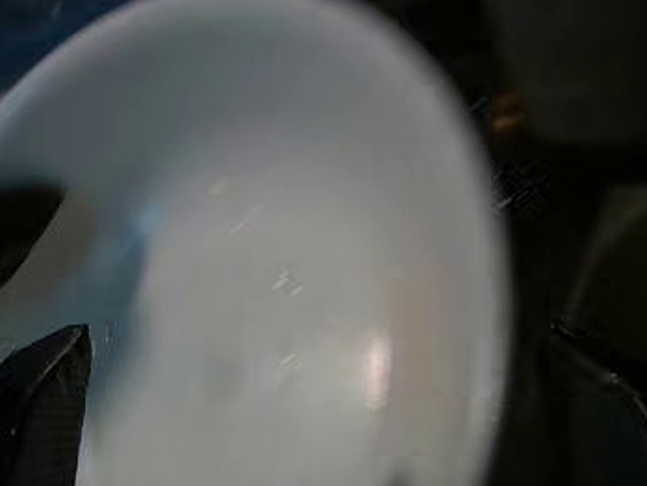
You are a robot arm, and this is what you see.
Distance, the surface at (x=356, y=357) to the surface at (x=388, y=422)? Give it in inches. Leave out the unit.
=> 0.7
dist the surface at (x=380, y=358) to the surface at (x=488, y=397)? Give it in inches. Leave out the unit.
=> 1.6
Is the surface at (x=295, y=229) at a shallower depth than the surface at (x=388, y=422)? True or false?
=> false
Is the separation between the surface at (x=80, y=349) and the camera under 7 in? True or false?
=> true
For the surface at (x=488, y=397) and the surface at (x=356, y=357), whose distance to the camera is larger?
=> surface at (x=356, y=357)
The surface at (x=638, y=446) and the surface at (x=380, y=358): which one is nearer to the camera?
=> surface at (x=638, y=446)
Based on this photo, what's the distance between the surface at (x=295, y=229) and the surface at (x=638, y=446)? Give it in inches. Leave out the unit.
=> 3.9
